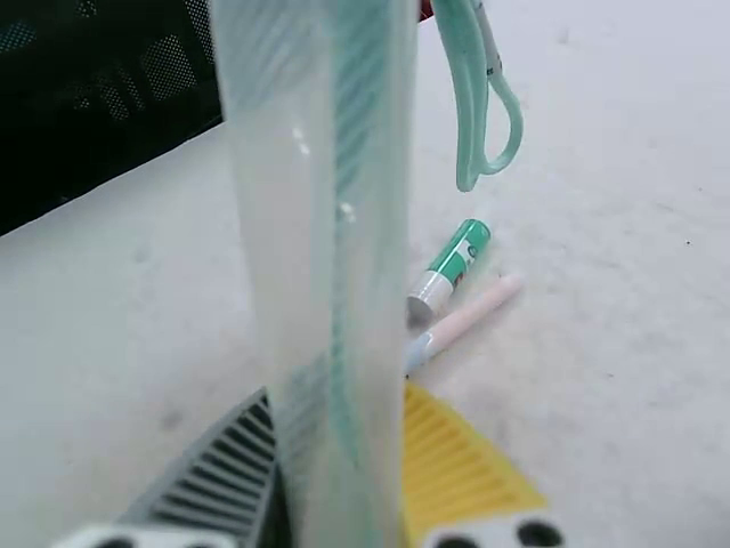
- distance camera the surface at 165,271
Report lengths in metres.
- From where the picture was taken, the surface at 165,271 is about 0.36 m away.
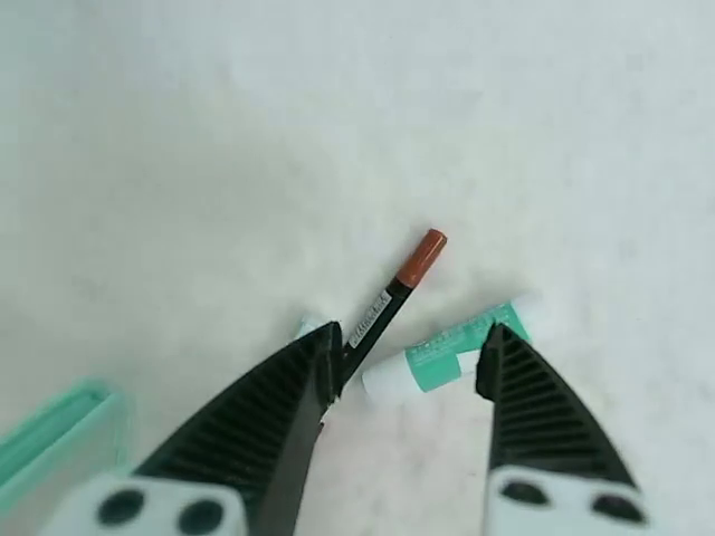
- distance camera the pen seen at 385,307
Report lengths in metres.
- From where the picture was taken, the pen seen at 385,307 is about 0.22 m away.
